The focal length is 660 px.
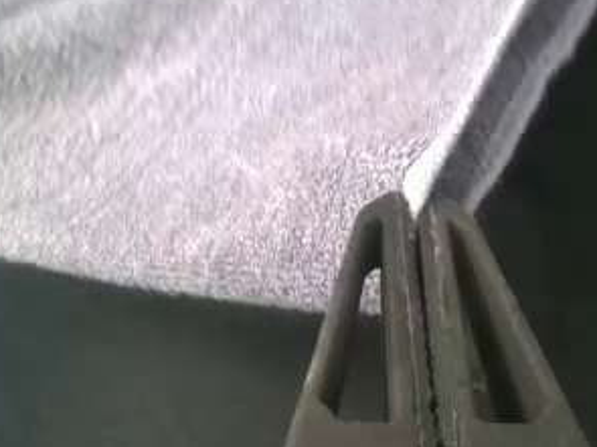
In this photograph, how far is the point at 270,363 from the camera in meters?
0.26

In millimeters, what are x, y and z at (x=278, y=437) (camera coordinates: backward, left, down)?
(-251, 7, 82)

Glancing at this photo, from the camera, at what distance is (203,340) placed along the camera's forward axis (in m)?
0.28

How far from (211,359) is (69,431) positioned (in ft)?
0.28

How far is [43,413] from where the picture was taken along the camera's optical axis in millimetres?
316

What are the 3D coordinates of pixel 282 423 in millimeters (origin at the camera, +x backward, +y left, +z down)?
(-252, 6, 77)

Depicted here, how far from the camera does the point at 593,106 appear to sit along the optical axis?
21.6 cm

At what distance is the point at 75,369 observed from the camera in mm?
312

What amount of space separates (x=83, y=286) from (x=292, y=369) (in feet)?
0.40

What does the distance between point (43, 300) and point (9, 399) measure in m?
0.05

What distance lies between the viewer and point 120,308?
1.004 ft

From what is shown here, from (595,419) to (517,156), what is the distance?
3.61 inches

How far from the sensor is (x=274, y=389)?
0.841ft

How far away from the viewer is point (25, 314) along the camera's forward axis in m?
0.34

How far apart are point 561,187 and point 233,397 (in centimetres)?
14.9

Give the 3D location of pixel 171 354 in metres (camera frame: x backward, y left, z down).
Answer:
(-0.285, 0.054, 0.056)

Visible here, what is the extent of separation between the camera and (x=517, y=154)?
226mm
